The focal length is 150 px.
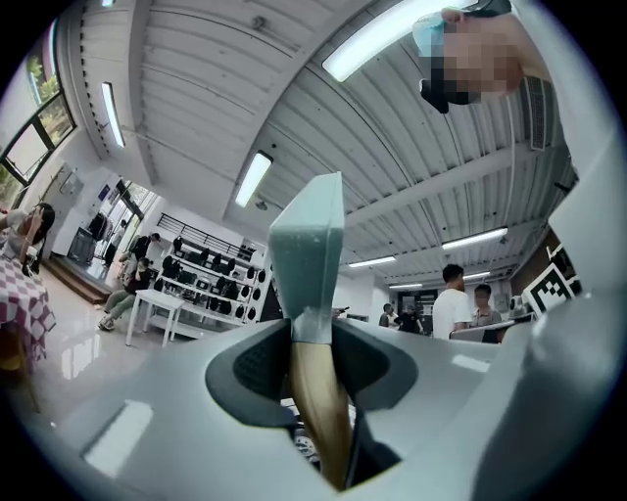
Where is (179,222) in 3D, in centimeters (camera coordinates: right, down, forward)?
(-342.2, -66.6, 306.3)

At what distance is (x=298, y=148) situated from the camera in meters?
1.655

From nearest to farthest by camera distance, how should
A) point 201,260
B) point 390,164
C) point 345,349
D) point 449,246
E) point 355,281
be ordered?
point 345,349
point 390,164
point 449,246
point 201,260
point 355,281

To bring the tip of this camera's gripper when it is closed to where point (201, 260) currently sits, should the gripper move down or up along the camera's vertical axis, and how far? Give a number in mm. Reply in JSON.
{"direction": "down", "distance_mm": 205}

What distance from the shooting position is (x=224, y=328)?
3.029m

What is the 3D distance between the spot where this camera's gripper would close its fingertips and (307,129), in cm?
191.9

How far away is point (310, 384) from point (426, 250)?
4.184m

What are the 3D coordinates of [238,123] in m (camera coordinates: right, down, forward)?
(-0.878, -1.503, 1.357)

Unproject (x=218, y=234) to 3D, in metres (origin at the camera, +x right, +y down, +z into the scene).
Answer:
(-2.517, -0.377, 3.633)

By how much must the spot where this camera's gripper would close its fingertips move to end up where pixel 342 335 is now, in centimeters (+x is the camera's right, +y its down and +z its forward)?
(1.2, 0.3, -2.4)

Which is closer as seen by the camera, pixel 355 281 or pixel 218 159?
pixel 218 159

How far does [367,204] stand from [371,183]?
44.1 centimetres

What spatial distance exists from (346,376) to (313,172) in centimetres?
223.1

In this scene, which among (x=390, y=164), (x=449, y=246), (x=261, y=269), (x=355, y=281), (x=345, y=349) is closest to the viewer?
(x=345, y=349)

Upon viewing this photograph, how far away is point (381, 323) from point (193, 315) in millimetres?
4310

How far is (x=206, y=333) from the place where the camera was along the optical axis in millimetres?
2500

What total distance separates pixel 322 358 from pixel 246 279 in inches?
132.27

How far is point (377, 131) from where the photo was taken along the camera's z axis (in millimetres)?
1270

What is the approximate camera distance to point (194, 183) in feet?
7.797

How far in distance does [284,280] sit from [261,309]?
136.50 inches

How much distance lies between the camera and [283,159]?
1.830 m

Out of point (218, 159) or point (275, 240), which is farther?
point (218, 159)

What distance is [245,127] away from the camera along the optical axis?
140.6cm

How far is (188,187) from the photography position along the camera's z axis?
2.494 meters

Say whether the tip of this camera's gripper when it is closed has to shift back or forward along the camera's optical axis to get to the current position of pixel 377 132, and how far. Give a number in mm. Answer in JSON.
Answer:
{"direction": "forward", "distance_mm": 1171}

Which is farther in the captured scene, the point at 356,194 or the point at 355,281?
the point at 355,281

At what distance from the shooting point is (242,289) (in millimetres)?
2952
